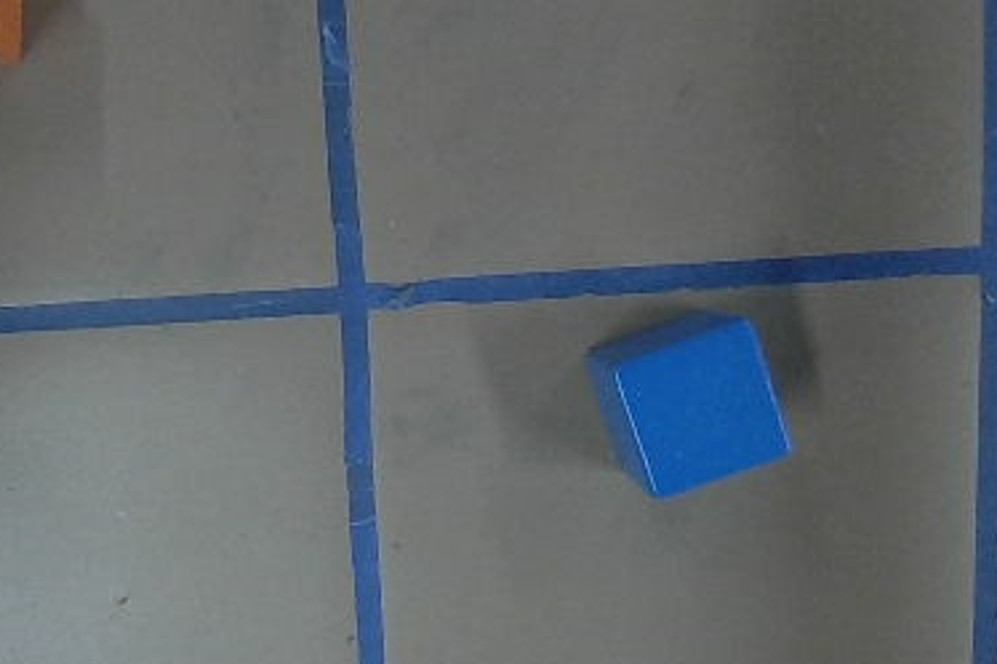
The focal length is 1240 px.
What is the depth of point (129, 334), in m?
0.456
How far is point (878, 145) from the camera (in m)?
0.448
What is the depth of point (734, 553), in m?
0.471
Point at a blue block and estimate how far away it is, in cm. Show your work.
Pixel: (683, 388)
Edge pixels: (611, 429), (770, 375)
Apparent size = sqrt((770 - 611)**2 + (429 - 375)**2) = 168 px
True size ~ 5.5 cm
Distance = focal length * true size / apparent size = 1240 * 5.5 / 168 = 40.6 cm
